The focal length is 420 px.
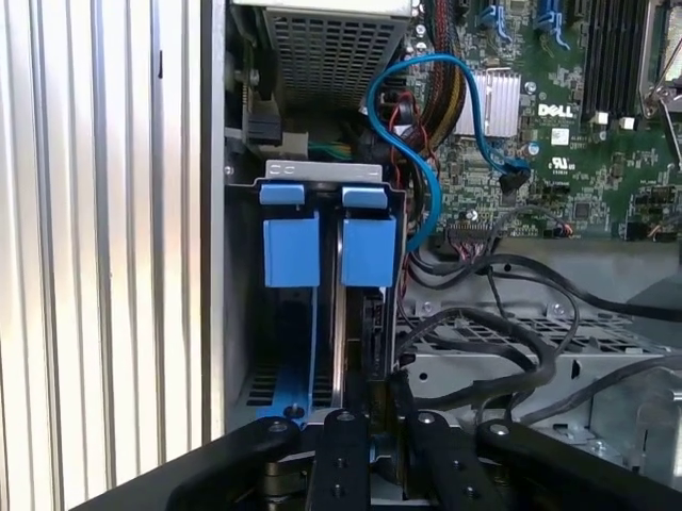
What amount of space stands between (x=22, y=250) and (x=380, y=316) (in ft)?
0.844

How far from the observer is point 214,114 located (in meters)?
0.139

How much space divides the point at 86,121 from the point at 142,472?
0.824 ft

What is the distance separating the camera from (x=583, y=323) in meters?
0.304

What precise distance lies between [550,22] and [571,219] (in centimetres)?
13.9

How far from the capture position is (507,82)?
291mm

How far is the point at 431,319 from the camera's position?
277 millimetres

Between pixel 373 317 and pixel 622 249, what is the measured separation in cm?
26.9

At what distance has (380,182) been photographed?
0.527 feet

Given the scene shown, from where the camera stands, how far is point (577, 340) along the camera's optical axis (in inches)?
10.52

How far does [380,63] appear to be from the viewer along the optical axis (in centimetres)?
19.2

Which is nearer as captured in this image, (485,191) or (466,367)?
(466,367)

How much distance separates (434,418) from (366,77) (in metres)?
0.166

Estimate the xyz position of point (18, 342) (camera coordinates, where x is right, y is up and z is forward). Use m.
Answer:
(-0.221, -0.056, 0.286)

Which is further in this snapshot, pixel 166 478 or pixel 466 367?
pixel 466 367

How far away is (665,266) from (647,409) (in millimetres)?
190

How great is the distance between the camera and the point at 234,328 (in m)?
0.176

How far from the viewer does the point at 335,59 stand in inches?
7.33

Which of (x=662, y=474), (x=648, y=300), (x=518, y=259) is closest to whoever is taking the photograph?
(x=662, y=474)

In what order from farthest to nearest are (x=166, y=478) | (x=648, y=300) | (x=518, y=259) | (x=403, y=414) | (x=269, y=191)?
(x=518, y=259) > (x=648, y=300) > (x=269, y=191) > (x=403, y=414) > (x=166, y=478)

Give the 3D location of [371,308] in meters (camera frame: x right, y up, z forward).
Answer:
(0.013, -0.019, 0.172)

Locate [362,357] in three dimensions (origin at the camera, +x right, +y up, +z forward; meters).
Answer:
(0.009, -0.039, 0.173)

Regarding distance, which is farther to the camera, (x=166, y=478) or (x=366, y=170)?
(x=366, y=170)
